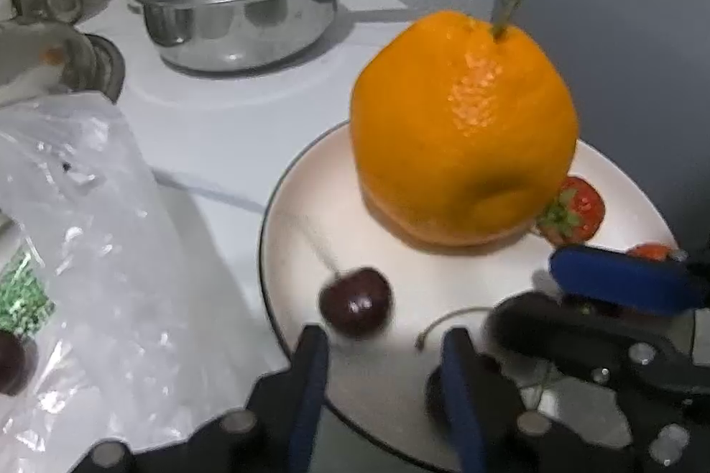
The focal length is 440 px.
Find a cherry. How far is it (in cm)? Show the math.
Position in the image: (356, 302)
Edges: (344, 275), (372, 338)
Size in the image = sqrt((372 - 344)^2 + (338 - 275)^2) = 69 px
Physical size: about 2.4 cm
Distance = focal length * physical size / size in the image = 440 * 2.4 / 69 = 15.3 cm
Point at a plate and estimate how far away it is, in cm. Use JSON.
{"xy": [305, 198], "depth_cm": 18.5}
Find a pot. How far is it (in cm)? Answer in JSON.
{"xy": [241, 15], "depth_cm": 24.5}
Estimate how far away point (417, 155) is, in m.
0.144
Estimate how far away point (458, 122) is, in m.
0.137
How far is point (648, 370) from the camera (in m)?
0.088
